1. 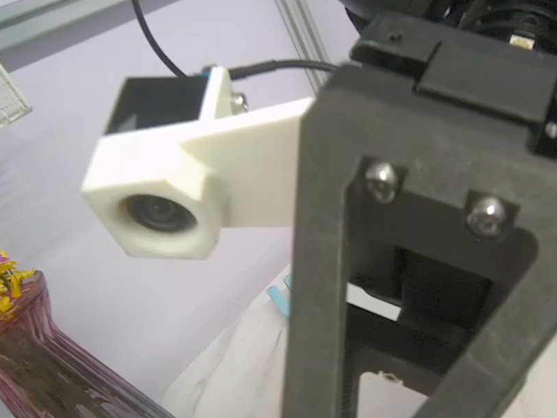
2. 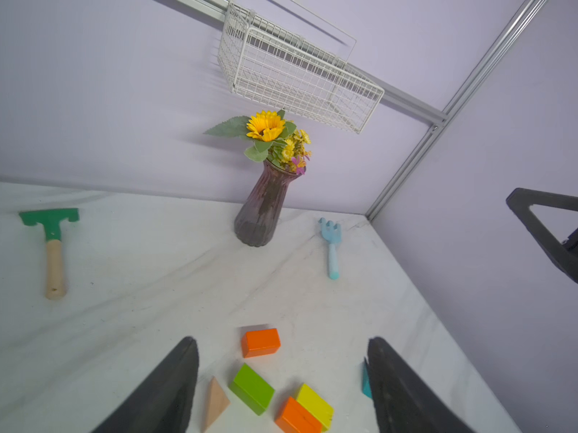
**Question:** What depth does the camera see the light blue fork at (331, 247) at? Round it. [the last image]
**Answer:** 68 centimetres

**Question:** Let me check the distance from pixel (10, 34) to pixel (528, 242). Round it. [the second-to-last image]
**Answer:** 60 centimetres

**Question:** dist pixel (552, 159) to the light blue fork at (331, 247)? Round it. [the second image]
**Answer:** 55 centimetres

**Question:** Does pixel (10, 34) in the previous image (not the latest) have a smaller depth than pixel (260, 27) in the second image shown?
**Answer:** no

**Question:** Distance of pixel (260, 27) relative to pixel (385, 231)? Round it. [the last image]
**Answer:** 76 centimetres

